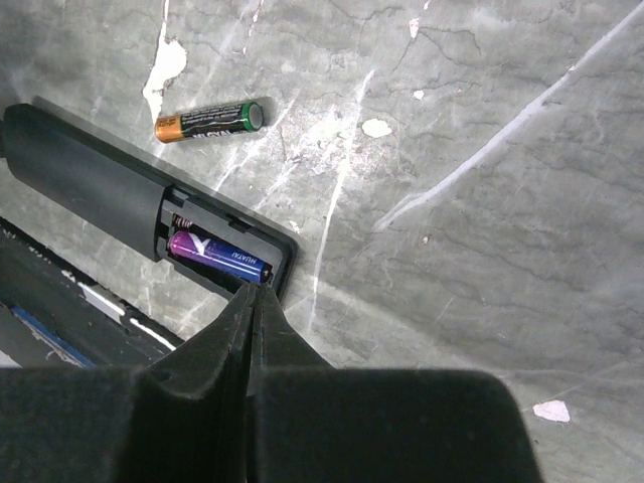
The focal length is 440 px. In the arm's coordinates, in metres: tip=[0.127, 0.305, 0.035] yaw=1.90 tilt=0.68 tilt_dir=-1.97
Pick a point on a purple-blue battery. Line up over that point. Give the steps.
Purple-blue battery: pixel (210, 252)
Where the gripper would land: (282, 272)
Error right in the picture ≈ -0.028 m
Error up in the picture ≈ 0.004 m
Picture right, in the arm's axes = (cos(yaw), sin(yaw)) = (cos(1.90), sin(1.90)) = (-0.323, 0.946)
Picture up, in the arm's axes = (-sin(yaw), cos(yaw)) = (-0.946, -0.323)
Move = error right * picture right + error up * picture up = -0.028 * (-0.323, 0.946) + 0.004 * (-0.946, -0.323) = (0.005, -0.028) m
Target = tip + move = (0.127, 0.305) + (0.005, -0.028) = (0.132, 0.277) m
Distance to move = sqrt(0.005^2 + (-0.028)^2) = 0.028 m
Already lined up (within 0.02 m)? 0.028 >= 0.02, so no
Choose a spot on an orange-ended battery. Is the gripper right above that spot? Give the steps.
Orange-ended battery: pixel (216, 121)
Where the gripper would land: (282, 272)
Error right in the picture ≈ -0.023 m
Error up in the picture ≈ 0.053 m
Picture right, in the arm's axes = (cos(yaw), sin(yaw)) = (cos(1.90), sin(1.90)) = (-0.323, 0.946)
Picture up, in the arm's axes = (-sin(yaw), cos(yaw)) = (-0.946, -0.323)
Move = error right * picture right + error up * picture up = -0.023 * (-0.323, 0.946) + 0.053 * (-0.946, -0.323) = (-0.043, -0.039) m
Target = tip + move = (0.127, 0.305) + (-0.043, -0.039) = (0.084, 0.266) m
Distance to move = sqrt((-0.043)^2 + (-0.039)^2) = 0.058 m
Lined up (within 0.02 m)? 0.058 >= 0.02, so no
